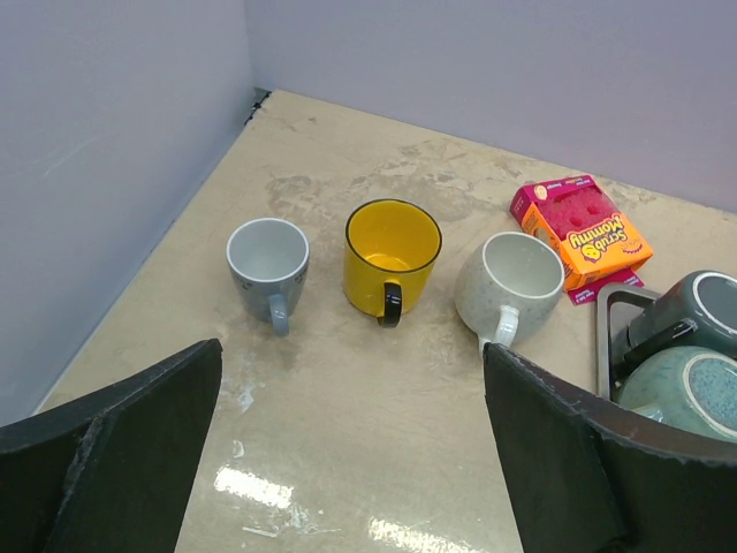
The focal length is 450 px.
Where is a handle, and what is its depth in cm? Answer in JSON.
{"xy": [393, 290], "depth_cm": 38.1}
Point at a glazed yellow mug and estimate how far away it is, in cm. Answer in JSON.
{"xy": [393, 236], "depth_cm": 46.7}
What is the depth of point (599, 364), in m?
0.447
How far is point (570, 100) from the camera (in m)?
0.570
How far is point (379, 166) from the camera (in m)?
0.590
